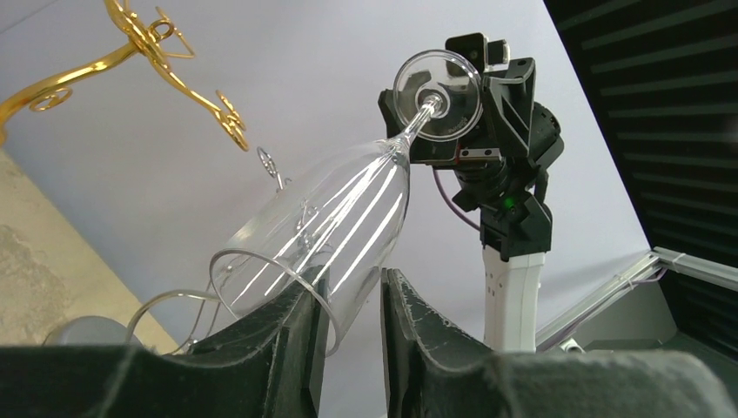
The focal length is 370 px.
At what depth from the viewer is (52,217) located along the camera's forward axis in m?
0.574

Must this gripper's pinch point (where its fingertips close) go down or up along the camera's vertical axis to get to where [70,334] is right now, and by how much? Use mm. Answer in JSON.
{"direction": "down", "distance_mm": 126}

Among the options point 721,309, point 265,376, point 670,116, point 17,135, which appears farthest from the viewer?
point 721,309

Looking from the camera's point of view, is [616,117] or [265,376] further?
[616,117]

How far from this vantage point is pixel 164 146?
2.160 feet

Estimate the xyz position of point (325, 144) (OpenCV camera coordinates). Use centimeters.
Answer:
(-9.2, -12.6, 70.3)

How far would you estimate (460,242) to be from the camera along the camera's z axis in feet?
2.529

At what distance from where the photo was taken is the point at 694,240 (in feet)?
7.660

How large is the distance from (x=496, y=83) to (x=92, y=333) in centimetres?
56.3

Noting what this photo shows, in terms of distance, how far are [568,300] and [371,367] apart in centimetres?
46.9

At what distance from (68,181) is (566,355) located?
32.25 inches

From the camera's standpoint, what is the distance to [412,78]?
0.900 feet

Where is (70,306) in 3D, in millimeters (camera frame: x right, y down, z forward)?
(-414, 128, 504)

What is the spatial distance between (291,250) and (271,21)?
63.6 centimetres

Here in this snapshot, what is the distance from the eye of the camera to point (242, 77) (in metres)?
0.659

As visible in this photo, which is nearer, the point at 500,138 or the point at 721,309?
the point at 500,138

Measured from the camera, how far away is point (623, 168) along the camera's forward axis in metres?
2.516

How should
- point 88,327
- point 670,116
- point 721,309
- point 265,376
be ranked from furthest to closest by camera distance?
1. point 721,309
2. point 670,116
3. point 88,327
4. point 265,376

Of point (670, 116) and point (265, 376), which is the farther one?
point (670, 116)

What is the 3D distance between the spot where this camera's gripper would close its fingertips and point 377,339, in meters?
0.679

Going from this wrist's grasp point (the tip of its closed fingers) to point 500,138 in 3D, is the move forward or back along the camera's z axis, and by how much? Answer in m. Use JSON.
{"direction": "forward", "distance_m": 0.143}

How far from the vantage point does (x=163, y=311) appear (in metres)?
0.688

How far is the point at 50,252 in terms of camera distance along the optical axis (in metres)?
0.530

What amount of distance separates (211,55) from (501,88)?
21.68 inches

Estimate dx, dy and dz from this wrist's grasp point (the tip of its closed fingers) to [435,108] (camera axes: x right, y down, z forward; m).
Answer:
(0.052, -0.100, 0.125)

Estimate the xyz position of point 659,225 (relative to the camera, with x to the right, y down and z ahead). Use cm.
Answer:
(194.8, 8.8, 253.1)

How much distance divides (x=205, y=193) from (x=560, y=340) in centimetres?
81.2
